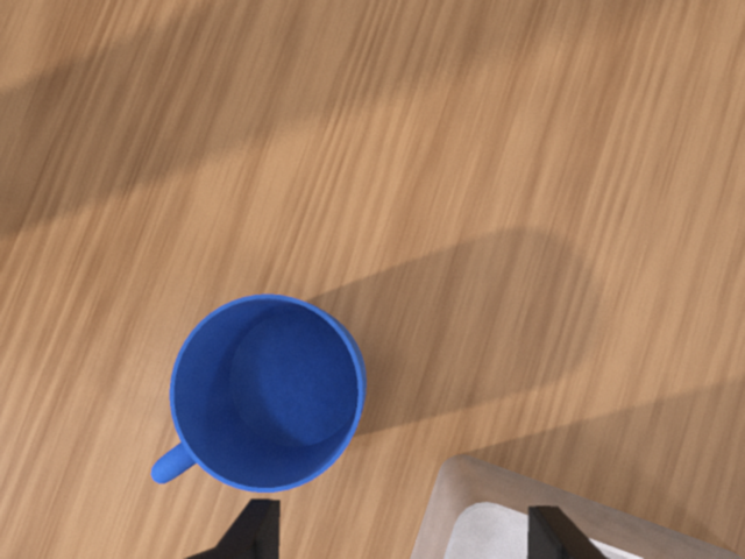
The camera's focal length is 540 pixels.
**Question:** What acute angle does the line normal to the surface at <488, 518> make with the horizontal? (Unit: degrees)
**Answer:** 90 degrees

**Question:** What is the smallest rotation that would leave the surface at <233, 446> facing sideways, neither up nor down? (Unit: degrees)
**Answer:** 3 degrees

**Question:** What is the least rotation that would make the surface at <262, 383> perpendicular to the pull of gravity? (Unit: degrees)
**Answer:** 0 degrees

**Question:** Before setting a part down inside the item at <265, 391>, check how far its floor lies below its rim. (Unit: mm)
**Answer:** 61 millimetres

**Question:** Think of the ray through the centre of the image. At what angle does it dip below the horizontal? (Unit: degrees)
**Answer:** 84 degrees

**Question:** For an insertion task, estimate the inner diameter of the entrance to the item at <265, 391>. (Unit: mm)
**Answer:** 73 millimetres

